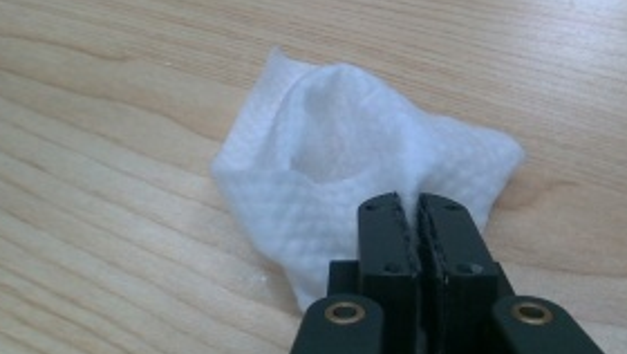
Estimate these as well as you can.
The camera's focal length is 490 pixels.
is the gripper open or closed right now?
The gripper looks closed, with its two fingers nearly together.
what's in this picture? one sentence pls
A black two-finger gripper is over a crumpled white tissue or wipe on a light wood-grain surface.
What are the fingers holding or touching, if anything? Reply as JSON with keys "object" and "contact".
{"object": "crumpled white tissue or wipe", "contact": "appears to be pinched between or touching the fingertips"}
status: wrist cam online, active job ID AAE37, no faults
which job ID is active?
Job ID AAE37
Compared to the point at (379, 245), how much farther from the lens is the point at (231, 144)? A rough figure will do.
4 cm.
